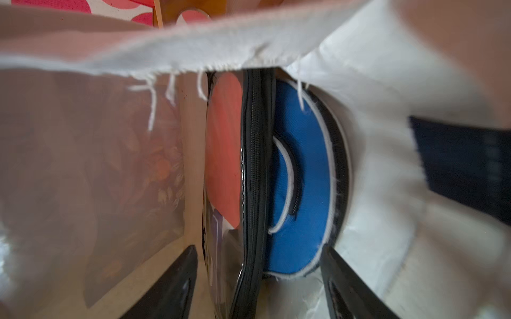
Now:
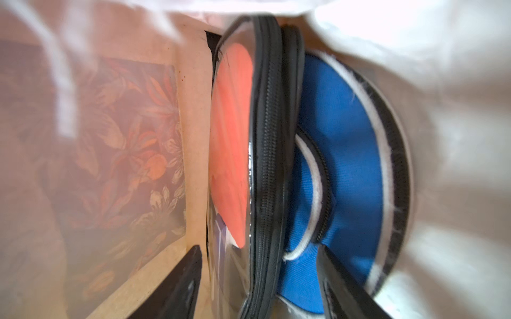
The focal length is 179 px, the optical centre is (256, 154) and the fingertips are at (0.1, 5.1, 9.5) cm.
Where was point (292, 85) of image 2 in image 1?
[268, 102]
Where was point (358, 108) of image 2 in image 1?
[313, 118]
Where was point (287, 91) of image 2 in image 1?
[265, 106]
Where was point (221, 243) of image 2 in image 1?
[218, 230]
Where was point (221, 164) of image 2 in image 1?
[216, 165]
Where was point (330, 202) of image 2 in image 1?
[299, 183]
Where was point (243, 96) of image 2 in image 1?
[234, 110]
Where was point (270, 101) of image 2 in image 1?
[254, 112]
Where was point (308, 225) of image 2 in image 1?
[285, 200]
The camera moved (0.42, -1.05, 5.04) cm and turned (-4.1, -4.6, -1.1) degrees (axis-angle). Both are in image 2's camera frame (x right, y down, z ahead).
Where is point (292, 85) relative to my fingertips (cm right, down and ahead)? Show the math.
Match in image 1: (268, 102)
Lens distortion: small
Without the rotation = (268, 102) rotated by (4.1, 4.6, 1.1) degrees = (284, 88)
Parallax in x = 284 - 292 = -8 px, too small to triangulate
Depth by eye ~ 9.8 cm
Right of the camera ~ 2.0 cm
Down from the camera ~ -3.5 cm
From the fingertips = (right, down, depth) - fingertips = (2.0, -3.5, 9.8) - (0.1, 5.1, 9.5) = (1.9, -8.6, 0.3) cm
If I closed now, would that point be between the fingertips? no
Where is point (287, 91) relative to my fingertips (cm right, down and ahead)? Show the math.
Match in image 1: (265, 106)
Lens distortion: small
Without the rotation = (265, 106) rotated by (4.1, 4.6, 1.1) degrees = (281, 92)
Parallax in x = 281 - 287 = -6 px, too small to triangulate
Depth by eye ~ 9.9 cm
Right of the camera ~ 1.7 cm
Down from the camera ~ -3.3 cm
From the fingertips = (right, down, depth) - fingertips = (1.7, -3.3, 9.9) - (0.1, 5.1, 9.5) = (1.6, -8.4, 0.4) cm
If I closed now, would that point be between the fingertips? no
